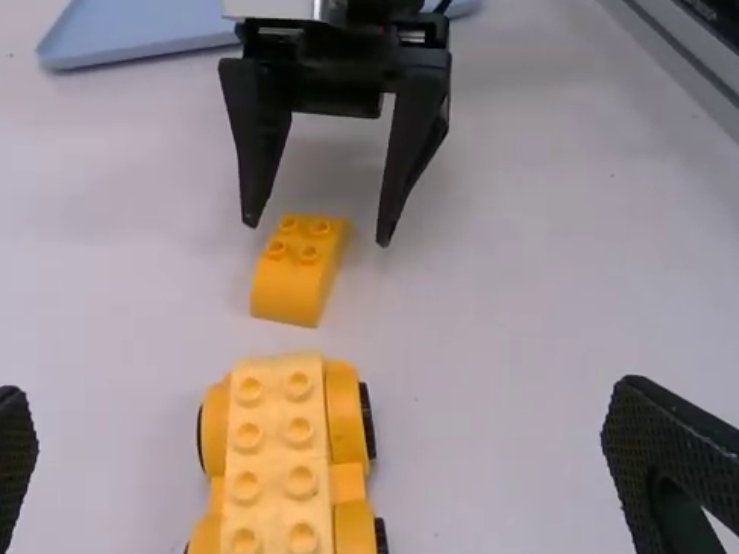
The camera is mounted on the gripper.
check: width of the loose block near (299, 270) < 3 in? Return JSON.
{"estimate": true}

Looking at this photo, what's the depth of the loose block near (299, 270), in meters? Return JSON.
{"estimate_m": 0.263}

